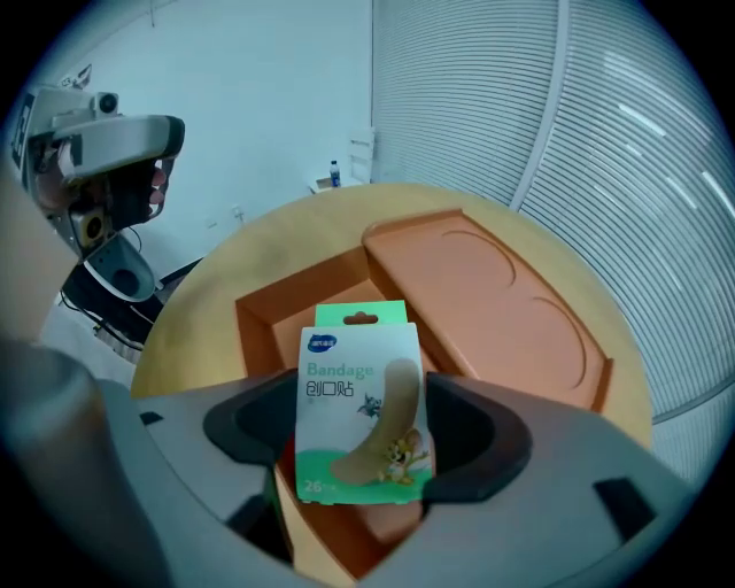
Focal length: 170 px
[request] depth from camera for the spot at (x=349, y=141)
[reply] 119.9 centimetres
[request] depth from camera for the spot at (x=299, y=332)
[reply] 17.3 centimetres
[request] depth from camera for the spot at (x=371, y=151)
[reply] 105.6 centimetres
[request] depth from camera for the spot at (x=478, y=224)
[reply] 18.4 centimetres
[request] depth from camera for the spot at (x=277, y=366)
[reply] 14.1 centimetres
